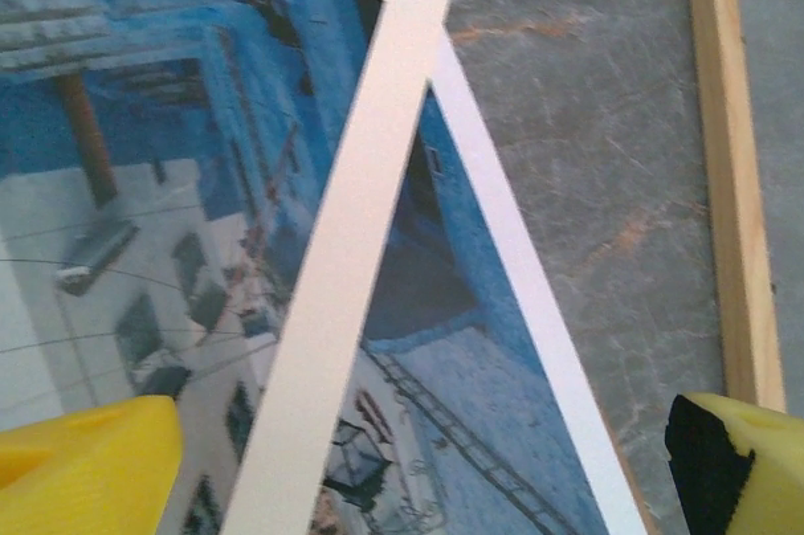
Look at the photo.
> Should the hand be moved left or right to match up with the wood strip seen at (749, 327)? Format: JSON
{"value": "right"}
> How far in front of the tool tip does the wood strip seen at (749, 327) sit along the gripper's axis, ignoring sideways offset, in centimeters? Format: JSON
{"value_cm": 11.3}
